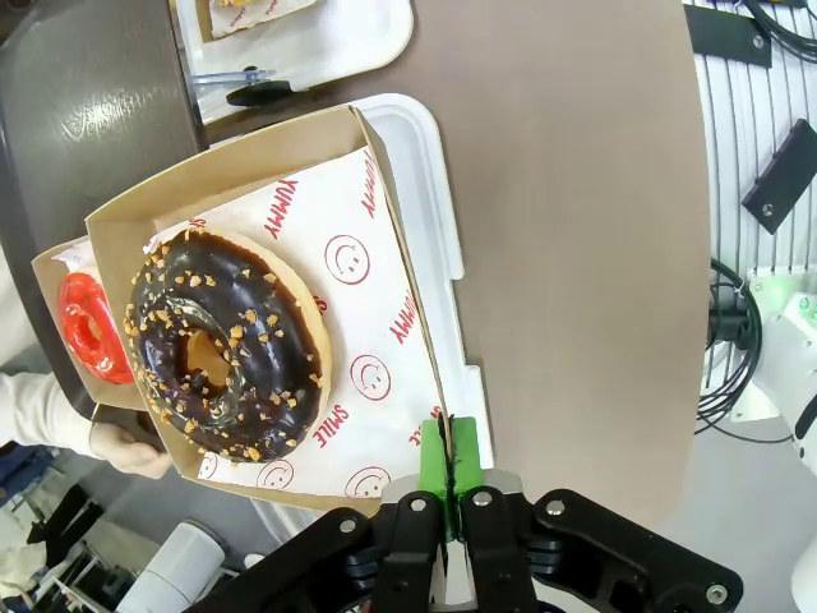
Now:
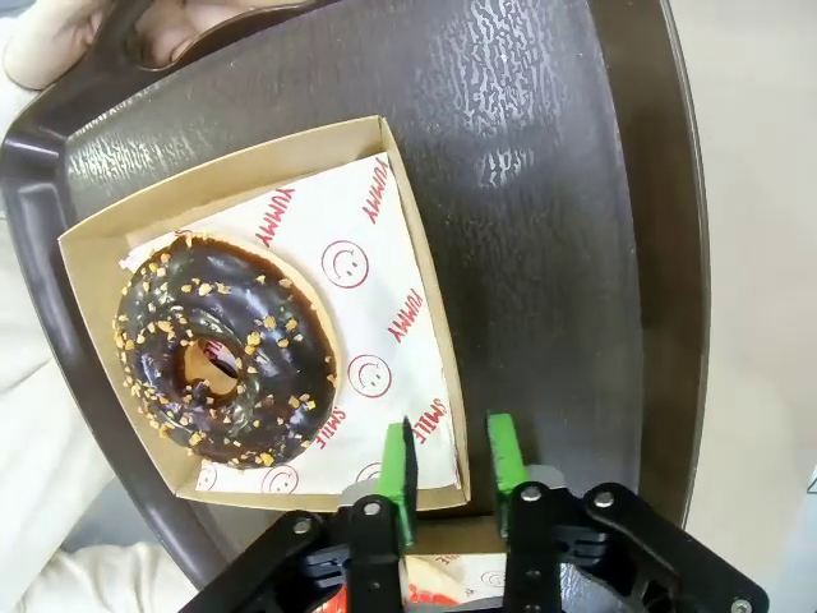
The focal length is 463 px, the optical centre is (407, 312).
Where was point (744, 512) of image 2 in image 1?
[611, 414]
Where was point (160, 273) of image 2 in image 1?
moved
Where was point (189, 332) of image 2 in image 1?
moved
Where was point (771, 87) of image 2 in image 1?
out of view
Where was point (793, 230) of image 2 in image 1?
[590, 71]
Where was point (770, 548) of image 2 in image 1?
[666, 476]
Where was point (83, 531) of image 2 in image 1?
[26, 366]
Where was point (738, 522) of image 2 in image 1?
[606, 427]
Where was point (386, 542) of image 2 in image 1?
on the gripper
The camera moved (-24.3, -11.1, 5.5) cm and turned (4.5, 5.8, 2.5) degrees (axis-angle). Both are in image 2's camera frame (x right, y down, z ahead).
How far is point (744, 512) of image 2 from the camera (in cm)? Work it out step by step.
Match in image 1: (611, 414)
Lens distortion: too large to triangulate
Depth by eye ≈ 43.9 cm
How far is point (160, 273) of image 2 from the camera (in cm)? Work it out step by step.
Match in image 1: it moved, so can't triangulate
Depth by eye ≈ 13.7 cm
